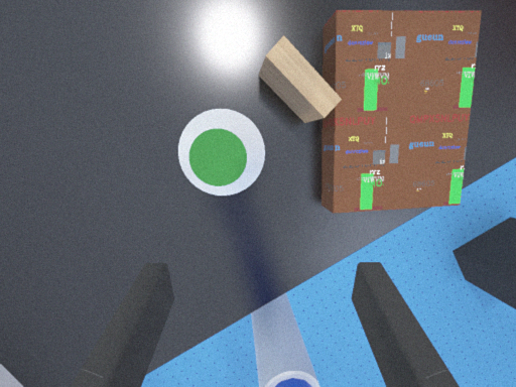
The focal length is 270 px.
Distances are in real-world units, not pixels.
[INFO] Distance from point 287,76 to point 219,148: 0.154 m
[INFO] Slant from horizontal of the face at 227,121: 64°
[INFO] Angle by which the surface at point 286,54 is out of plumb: 90°
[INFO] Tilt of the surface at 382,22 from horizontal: 0°
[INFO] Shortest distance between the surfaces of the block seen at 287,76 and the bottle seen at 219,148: 0.060 m
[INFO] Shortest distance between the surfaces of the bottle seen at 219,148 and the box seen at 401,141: 0.091 m
